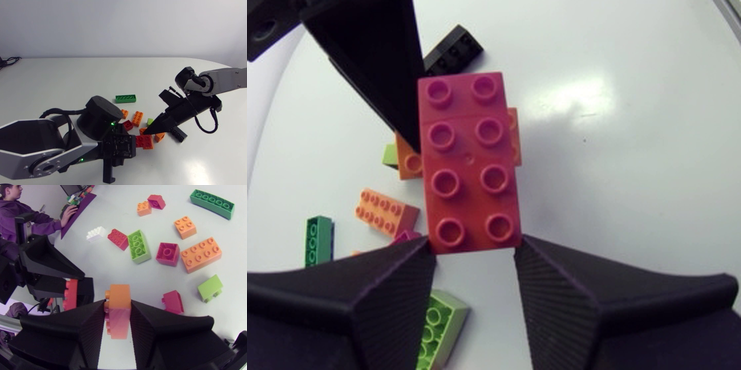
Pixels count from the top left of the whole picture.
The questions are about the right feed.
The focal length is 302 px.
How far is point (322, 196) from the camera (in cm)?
36.0
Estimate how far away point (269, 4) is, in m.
0.110
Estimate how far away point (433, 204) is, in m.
0.100
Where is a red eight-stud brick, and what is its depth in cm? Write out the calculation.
Location: (466, 163)
Edge pixels: (463, 73), (478, 250)
Size in pixels = sqrt((478 - 463)^2 + (250 - 73)^2) = 178 px
Real size ≈ 6.4 cm
Depth = focal length * real size / size in pixels = 302 * 6.4 / 178 = 10.9 cm
